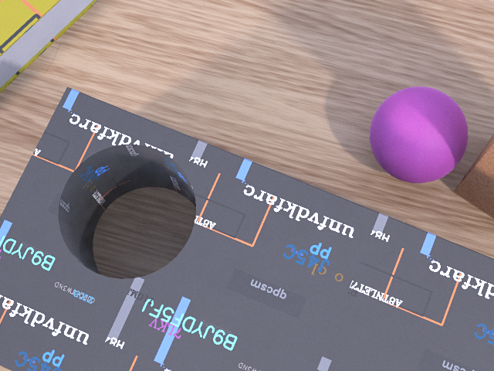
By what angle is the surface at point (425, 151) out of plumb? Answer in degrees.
approximately 54°
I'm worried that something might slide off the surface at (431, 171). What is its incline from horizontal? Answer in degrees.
approximately 69°
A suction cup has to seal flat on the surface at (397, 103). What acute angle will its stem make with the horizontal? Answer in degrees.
approximately 47°
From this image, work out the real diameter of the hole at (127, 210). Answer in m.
approximately 0.053 meters
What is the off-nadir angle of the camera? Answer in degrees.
approximately 15°
